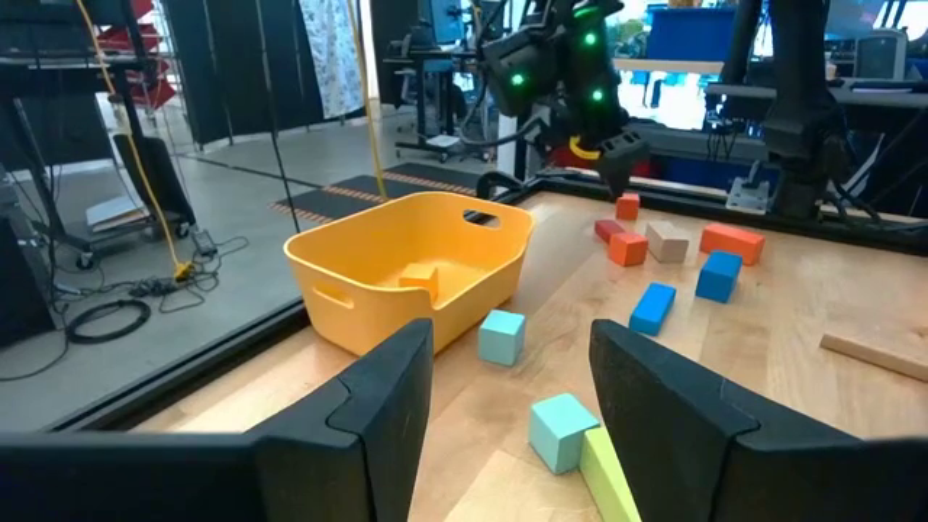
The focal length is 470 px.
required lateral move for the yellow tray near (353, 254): left
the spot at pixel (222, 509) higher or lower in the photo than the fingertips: lower
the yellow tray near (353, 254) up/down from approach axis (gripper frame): down by 8.5 centimetres
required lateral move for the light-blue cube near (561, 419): right
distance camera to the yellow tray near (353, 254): 44.1 centimetres
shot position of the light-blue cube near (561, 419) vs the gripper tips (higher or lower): lower
